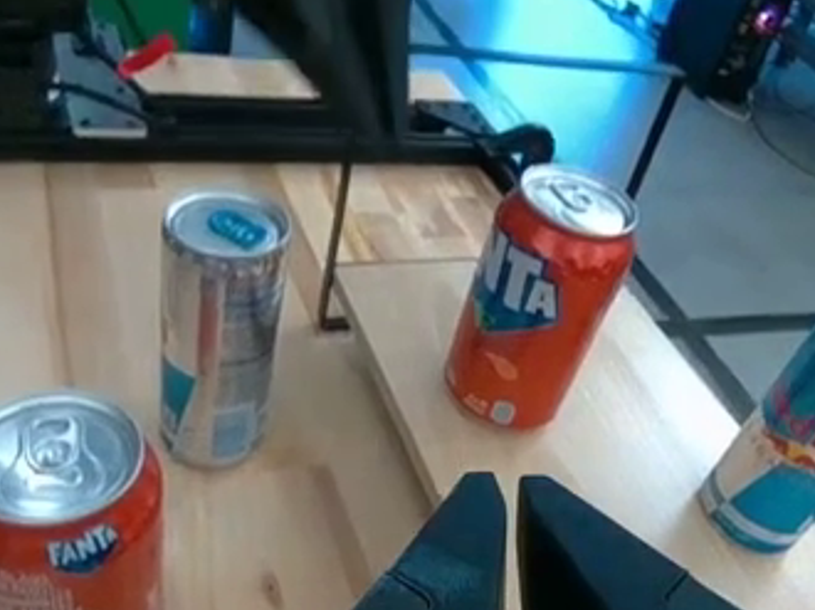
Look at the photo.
Going left to right through the image, is the red-orange can at (x=50, y=505) the first of the silver can at (x=225, y=228) and the red-orange can at (x=50, y=505) you would count? yes
The silver can at (x=225, y=228) should sit in the middle of the final image. Trimming is not allowed, only adding canvas: which side, right or left? left
After turning the picture upside down, would the silver can at (x=225, y=228) end up nearer the bottom edge than the red-orange can at (x=50, y=505)? yes
